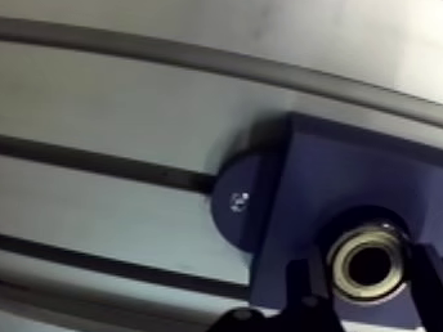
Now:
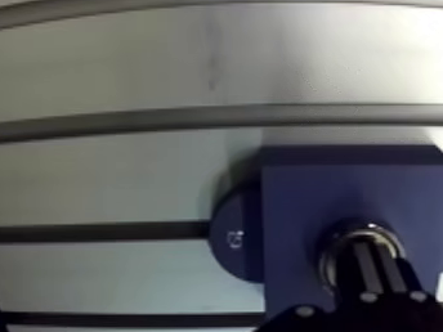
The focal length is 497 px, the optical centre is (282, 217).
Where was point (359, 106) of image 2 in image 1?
[398, 96]
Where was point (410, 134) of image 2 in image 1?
[439, 137]
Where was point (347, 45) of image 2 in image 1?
[405, 31]
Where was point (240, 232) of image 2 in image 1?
[245, 195]
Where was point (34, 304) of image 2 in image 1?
out of view
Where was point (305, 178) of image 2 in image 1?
[334, 154]
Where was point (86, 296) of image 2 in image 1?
[59, 228]
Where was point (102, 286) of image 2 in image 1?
[79, 220]
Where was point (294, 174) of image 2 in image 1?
[324, 147]
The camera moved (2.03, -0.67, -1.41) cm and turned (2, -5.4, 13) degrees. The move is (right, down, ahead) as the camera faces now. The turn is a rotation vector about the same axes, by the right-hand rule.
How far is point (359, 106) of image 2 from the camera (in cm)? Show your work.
Same point in image 1: (398, 96)
Lens distortion: too large to triangulate
Depth ≈ 19.9 cm
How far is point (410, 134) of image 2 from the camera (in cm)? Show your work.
Same point in image 1: (439, 137)
Lens distortion: too large to triangulate
Depth ≈ 20.0 cm
